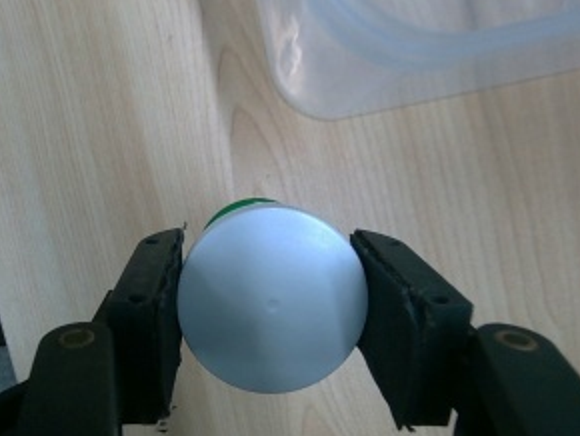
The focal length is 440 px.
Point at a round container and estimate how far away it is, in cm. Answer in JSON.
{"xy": [273, 297], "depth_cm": 8.6}
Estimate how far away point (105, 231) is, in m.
0.20
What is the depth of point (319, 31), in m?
0.20
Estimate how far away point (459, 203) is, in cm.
20.9
